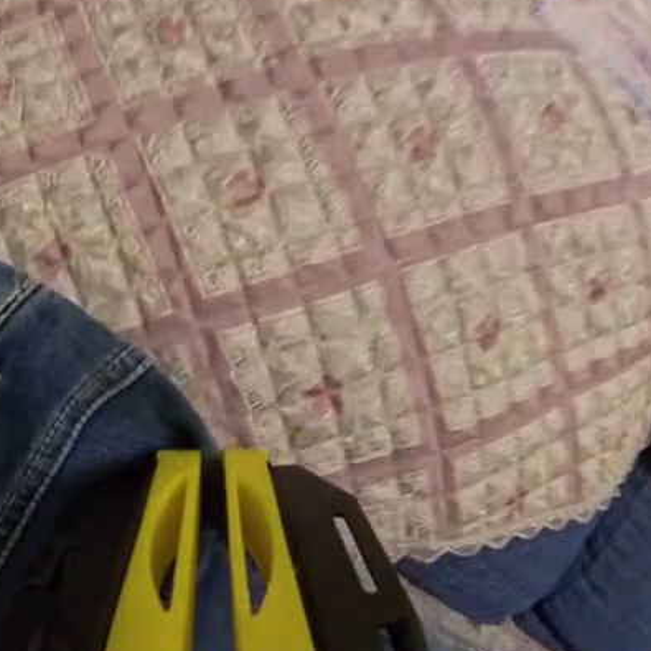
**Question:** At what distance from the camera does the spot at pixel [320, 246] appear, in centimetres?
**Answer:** Somewhere near 44.7 centimetres.

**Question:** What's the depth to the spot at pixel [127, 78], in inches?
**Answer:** Its depth is about 16.4 inches.

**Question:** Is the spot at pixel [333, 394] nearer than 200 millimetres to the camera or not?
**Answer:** No

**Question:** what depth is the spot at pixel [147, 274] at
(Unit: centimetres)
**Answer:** 40.8 centimetres from the camera.

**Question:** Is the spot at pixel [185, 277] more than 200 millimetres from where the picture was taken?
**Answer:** Yes

